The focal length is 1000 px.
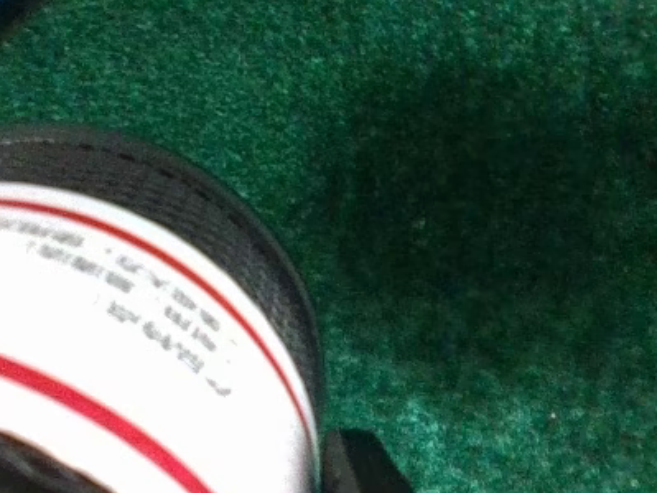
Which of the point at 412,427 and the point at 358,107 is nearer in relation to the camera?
the point at 358,107

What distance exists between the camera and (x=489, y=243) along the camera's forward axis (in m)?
0.25

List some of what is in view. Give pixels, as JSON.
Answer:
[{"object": "cup", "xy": [38, 348]}]

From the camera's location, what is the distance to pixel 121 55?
24.2 cm

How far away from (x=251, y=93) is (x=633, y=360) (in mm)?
118

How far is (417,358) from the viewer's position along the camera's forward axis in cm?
26.5

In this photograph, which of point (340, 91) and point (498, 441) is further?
point (498, 441)

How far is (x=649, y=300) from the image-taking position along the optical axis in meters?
0.26

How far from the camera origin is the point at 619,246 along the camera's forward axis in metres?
0.25

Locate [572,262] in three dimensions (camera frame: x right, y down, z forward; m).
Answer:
(0.060, 0.004, 0.255)

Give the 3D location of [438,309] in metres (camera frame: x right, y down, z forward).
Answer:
(0.028, 0.016, 0.260)

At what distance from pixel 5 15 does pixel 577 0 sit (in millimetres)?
135

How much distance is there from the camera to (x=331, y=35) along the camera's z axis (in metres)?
0.24

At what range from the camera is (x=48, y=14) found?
0.24 m

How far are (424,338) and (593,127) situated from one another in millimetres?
67

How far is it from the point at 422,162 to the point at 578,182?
0.04 m

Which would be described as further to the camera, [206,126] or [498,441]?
[498,441]

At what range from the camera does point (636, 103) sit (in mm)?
243
